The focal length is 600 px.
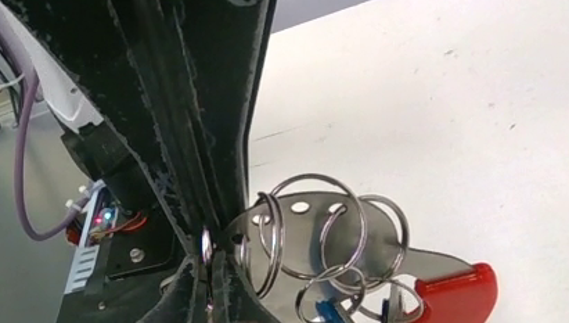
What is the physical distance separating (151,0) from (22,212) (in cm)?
61.6

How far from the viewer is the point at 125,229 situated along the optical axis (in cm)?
57.1

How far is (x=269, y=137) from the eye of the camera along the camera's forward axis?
62.4cm

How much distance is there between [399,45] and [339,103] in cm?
10.4

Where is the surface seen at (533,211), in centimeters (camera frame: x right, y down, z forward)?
(18.0, 3.7, 45.6)

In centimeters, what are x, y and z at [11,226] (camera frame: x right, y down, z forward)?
(-31.5, 7.5, 65.5)

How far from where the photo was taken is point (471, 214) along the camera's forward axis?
47.2 centimetres

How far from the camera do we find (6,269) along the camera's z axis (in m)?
0.598

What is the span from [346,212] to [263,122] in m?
0.504

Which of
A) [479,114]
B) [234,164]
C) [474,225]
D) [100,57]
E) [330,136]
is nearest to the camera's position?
[100,57]

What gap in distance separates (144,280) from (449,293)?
399mm

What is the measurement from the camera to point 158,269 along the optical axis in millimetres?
526

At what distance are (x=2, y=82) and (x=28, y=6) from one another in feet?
2.724

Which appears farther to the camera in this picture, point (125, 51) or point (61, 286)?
point (61, 286)

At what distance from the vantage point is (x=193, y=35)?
0.104 m

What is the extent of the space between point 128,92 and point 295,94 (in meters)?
0.558

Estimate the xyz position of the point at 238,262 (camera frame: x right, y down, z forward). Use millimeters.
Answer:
(-11, 24, 141)

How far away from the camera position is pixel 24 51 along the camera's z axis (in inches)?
32.29

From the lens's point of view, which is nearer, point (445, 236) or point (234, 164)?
point (234, 164)

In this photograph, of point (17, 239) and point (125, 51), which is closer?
point (125, 51)

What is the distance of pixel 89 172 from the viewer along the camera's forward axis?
573 millimetres

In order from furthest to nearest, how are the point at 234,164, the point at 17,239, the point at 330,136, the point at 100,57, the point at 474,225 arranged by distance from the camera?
1. the point at 17,239
2. the point at 330,136
3. the point at 474,225
4. the point at 234,164
5. the point at 100,57

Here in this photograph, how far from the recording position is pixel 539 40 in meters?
0.599
